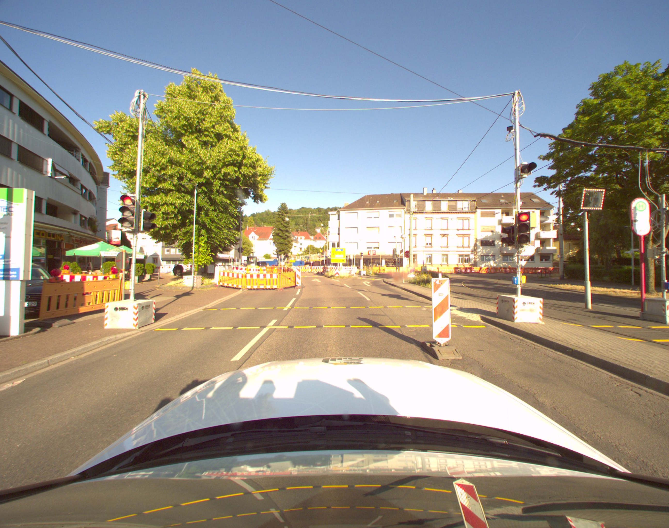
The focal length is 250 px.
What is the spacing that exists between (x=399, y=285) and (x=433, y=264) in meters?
33.4

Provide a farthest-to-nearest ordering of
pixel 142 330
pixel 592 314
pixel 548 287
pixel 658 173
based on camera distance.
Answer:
pixel 548 287 → pixel 658 173 → pixel 592 314 → pixel 142 330

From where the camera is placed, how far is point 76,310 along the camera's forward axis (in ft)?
23.0

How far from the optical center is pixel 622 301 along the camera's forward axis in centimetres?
1136

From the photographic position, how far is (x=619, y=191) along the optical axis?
42.9 feet

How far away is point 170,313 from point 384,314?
690cm

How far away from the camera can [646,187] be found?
12051 mm

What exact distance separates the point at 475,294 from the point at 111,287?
15852 mm

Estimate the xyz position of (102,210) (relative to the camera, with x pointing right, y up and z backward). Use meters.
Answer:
(-29.76, 6.50, -31.51)

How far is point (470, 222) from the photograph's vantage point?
1846 inches

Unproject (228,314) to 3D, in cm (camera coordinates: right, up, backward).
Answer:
(-352, -163, -798)

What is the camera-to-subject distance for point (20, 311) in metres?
5.24

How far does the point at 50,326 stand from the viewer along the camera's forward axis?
610cm

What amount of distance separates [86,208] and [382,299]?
28786 millimetres

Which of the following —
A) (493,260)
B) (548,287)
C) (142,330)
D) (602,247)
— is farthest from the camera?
(493,260)

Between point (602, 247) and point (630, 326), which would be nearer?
point (630, 326)

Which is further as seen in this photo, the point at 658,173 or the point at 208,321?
the point at 658,173

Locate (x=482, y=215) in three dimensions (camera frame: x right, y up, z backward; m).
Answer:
(26.88, 8.67, -46.98)

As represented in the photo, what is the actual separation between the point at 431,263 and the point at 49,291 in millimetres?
47959

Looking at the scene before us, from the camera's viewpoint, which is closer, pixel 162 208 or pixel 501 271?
pixel 162 208

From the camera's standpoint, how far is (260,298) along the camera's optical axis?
1156 centimetres

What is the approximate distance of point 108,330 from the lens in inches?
230

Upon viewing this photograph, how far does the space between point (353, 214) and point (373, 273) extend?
19291mm
